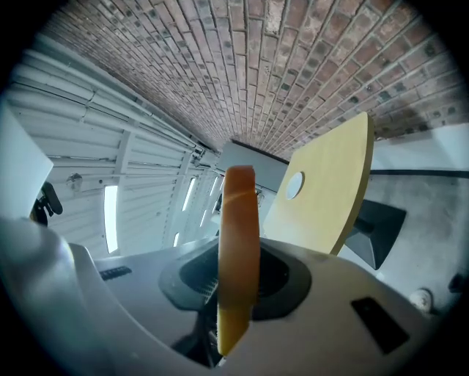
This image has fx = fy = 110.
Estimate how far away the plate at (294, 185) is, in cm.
56.1
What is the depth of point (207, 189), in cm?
499.9
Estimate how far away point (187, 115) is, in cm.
133.0
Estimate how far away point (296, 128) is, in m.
0.767
